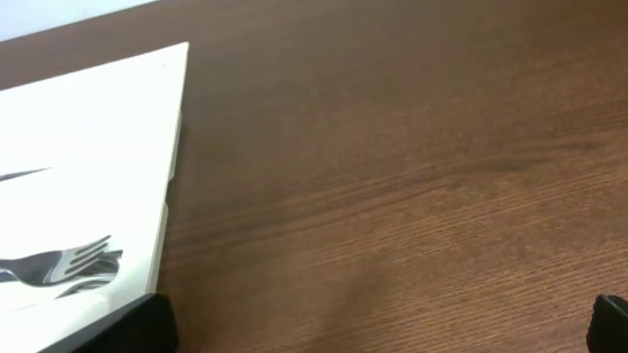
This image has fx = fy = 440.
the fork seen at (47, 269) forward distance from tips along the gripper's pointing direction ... 153 mm
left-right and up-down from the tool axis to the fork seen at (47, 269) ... Left: 218 mm / down: 114 mm
